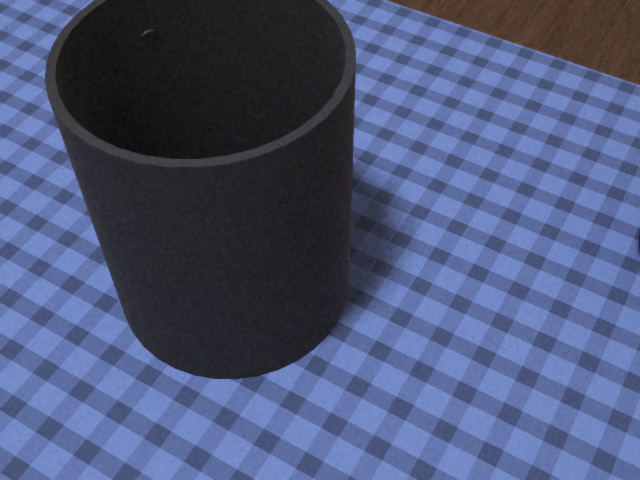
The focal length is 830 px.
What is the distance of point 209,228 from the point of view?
9.32 inches

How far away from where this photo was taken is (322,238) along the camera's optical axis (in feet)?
0.877

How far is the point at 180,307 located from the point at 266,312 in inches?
1.12

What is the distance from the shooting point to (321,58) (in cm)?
27.7

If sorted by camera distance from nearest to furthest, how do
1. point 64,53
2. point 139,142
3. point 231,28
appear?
point 64,53 < point 231,28 < point 139,142

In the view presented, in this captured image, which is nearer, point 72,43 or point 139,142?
point 72,43

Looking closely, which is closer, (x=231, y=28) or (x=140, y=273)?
(x=140, y=273)

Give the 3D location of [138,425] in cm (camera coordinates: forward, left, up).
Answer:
(29.4, 6.4, -6.6)

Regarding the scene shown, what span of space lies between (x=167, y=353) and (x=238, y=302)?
0.163 feet

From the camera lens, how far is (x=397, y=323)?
0.320m

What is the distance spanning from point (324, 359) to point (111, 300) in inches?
3.48

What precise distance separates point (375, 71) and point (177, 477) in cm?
22.3

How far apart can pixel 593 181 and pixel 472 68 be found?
8.9 centimetres

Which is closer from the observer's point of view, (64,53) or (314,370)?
(64,53)

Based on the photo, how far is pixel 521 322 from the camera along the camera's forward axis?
12.59 inches

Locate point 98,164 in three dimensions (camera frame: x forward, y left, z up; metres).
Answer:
(0.228, 0.061, 0.021)

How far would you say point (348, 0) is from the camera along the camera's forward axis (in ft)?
1.472

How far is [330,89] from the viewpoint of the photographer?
0.280 meters

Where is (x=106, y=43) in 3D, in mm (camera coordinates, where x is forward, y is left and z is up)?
(272, 70, 64)

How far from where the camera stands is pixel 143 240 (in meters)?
0.247

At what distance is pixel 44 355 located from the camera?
31.3 centimetres

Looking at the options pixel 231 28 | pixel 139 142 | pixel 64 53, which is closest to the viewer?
pixel 64 53

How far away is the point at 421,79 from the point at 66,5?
0.647ft
